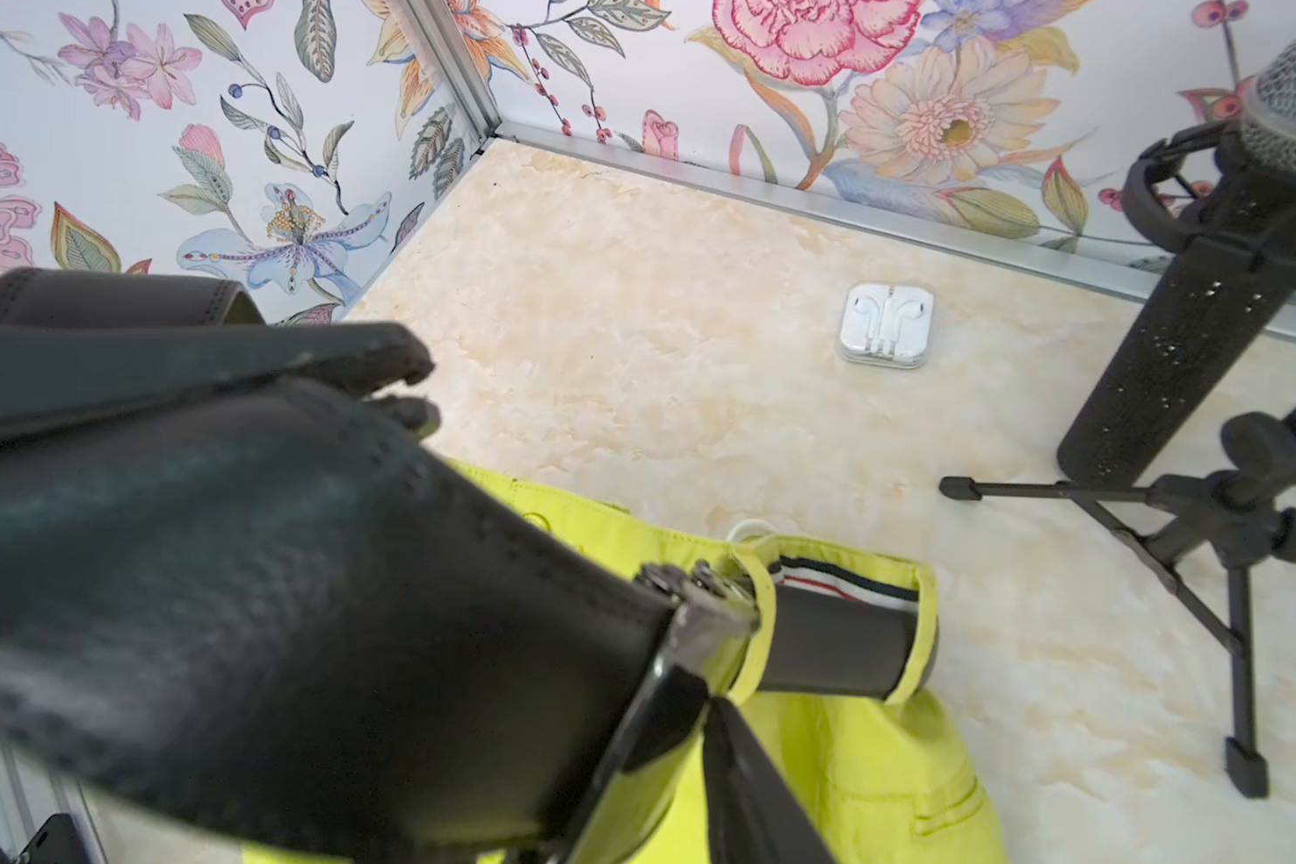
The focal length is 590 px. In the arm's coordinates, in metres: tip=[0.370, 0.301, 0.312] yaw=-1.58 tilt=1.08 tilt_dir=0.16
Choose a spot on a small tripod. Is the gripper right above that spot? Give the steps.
Small tripod: at (1236, 528)
Spot straight below the gripper: (756, 806)
Offset right in the image ≈ 0.218 m
Offset up in the image ≈ 0.089 m
Image right, in the arm's axes = (cos(yaw), sin(yaw)) = (cos(-1.58), sin(-1.58)) = (-0.009, -1.000)
Image up, in the arm's axes = (-sin(yaw), cos(yaw)) = (1.000, -0.009)
Move = offset right · image right + offset up · image up = 0.218 · (-0.009, -1.000) + 0.089 · (1.000, -0.009) = (0.087, -0.219) m
New position = tip + move = (0.370, 0.301) + (0.087, -0.219) = (0.457, 0.082) m
Distance to move = √(0.087² + (-0.219)²) = 0.236 m
Lined up (within 0.02 m)? 0.236 ≥ 0.02, so no
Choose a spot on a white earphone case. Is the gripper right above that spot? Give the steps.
White earphone case: at (885, 325)
Spot straight below the gripper: (756, 806)
Offset right in the image ≈ 0.132 m
Offset up in the image ≈ 0.270 m
Image right, in the arm's axes = (cos(yaw), sin(yaw)) = (cos(-1.58), sin(-1.58)) = (-0.009, -1.000)
Image up, in the arm's axes = (-sin(yaw), cos(yaw)) = (1.000, -0.009)
Move = offset right · image right + offset up · image up = 0.132 · (-0.009, -1.000) + 0.270 · (1.000, -0.009) = (0.269, -0.134) m
New position = tip + move = (0.370, 0.301) + (0.269, -0.134) = (0.639, 0.167) m
Distance to move = √(0.269² + (-0.134)²) = 0.301 m
Lined up (within 0.02 m)? 0.301 ≥ 0.02, so no
